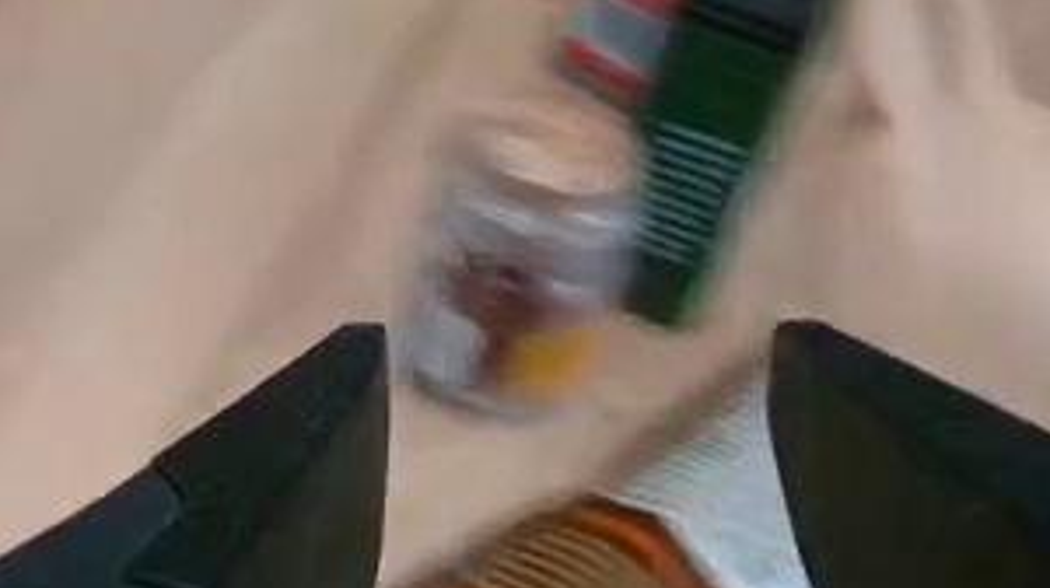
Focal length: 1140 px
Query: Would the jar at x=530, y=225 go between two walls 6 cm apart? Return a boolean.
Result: true
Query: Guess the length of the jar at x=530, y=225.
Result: around 6 cm
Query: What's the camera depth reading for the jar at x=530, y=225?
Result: around 20 cm
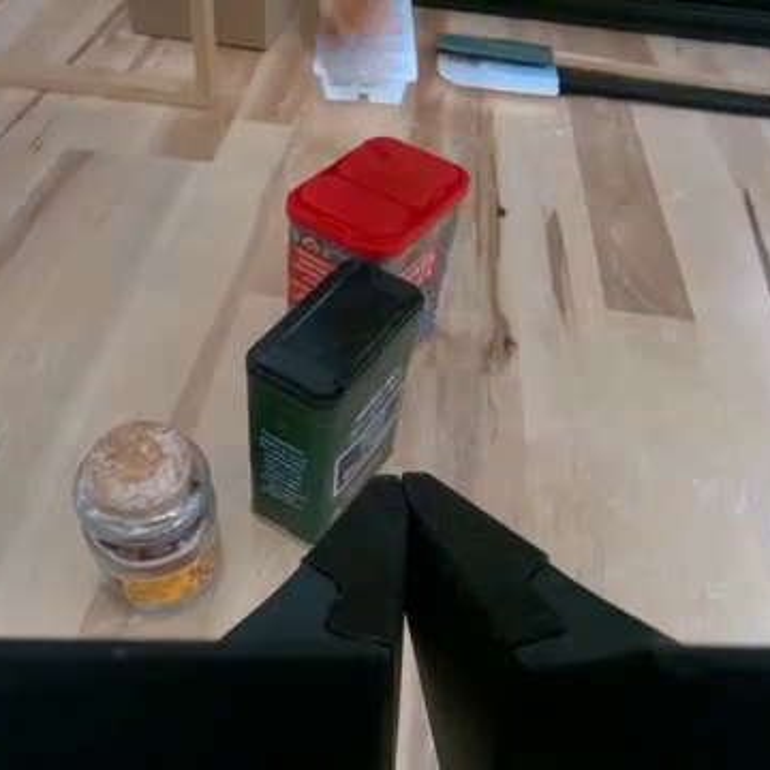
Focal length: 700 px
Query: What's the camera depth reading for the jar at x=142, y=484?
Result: around 19 cm
